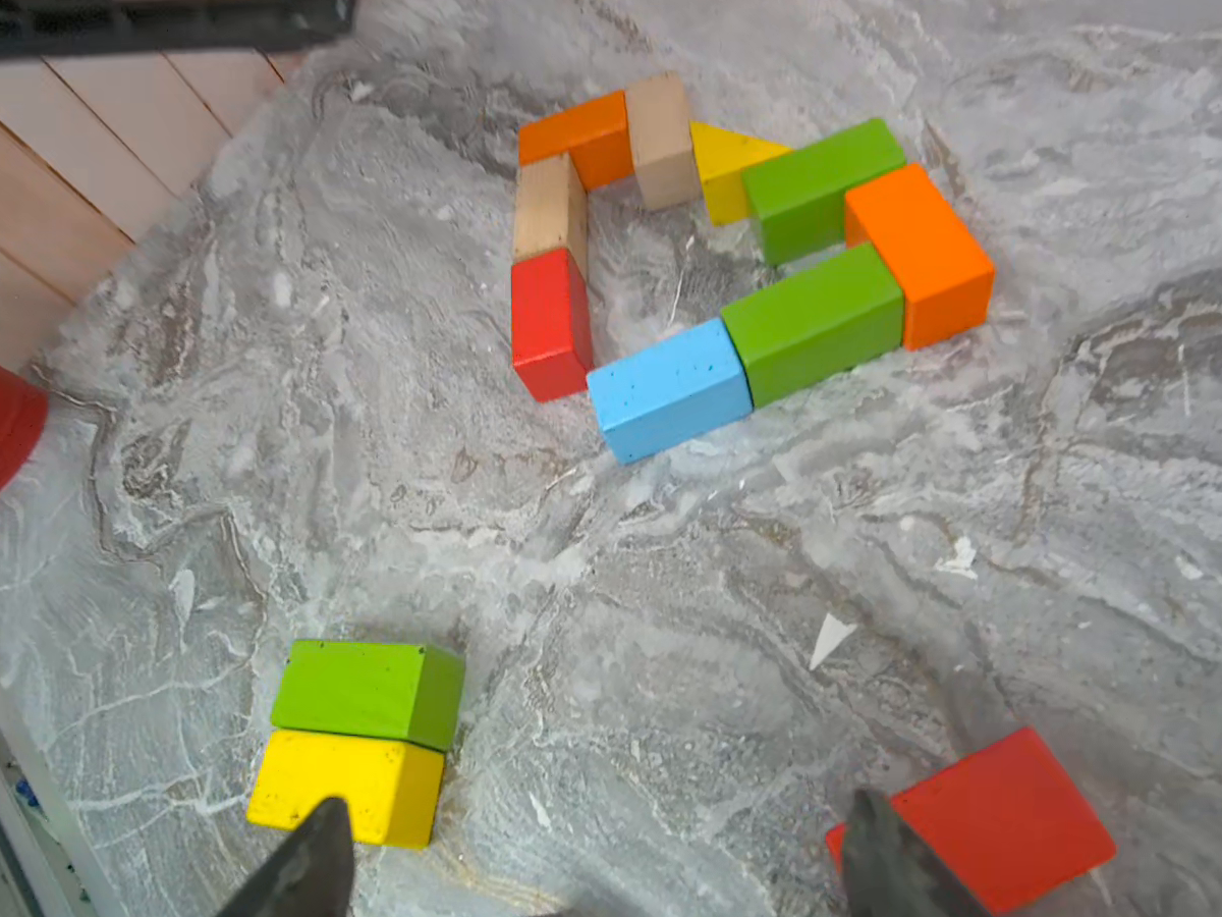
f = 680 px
The light-blue brick measures 3.7 centimetres across.
End to end, the light-blue brick spans about 5.7 centimetres.
Comparing the light-blue brick with the red slab at column 999, row 812, the nearer to the camera is the red slab.
